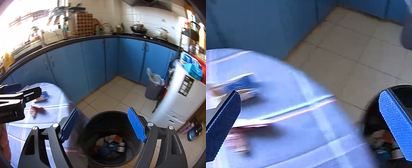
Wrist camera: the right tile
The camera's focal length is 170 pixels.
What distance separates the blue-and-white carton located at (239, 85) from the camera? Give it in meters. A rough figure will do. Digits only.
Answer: 0.27
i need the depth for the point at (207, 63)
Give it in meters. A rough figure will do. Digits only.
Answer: 0.32
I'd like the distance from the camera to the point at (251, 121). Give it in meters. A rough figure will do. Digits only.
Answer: 0.25
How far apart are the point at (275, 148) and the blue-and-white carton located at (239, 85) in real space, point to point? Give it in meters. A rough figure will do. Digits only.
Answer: 0.12
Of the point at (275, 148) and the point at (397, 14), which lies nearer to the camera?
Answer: point at (275, 148)
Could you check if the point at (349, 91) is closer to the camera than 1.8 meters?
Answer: Yes
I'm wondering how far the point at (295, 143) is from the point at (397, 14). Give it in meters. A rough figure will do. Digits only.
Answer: 1.35
